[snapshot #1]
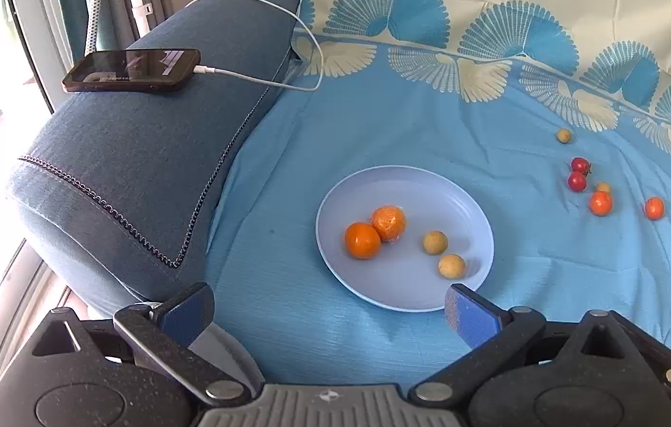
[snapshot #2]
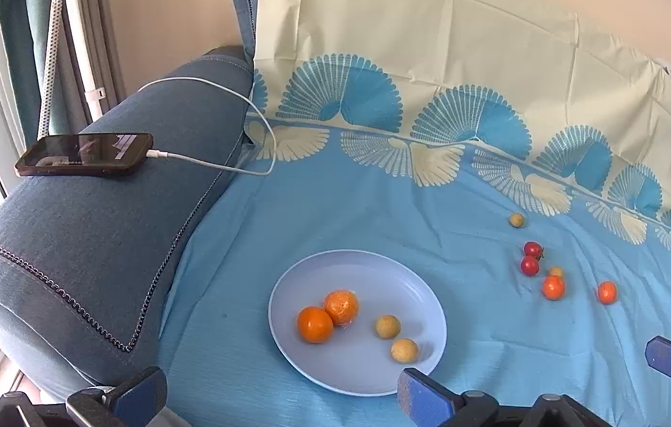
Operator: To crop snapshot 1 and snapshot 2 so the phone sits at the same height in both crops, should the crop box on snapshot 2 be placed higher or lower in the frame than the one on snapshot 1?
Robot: lower
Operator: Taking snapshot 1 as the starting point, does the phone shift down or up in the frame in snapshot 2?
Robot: down
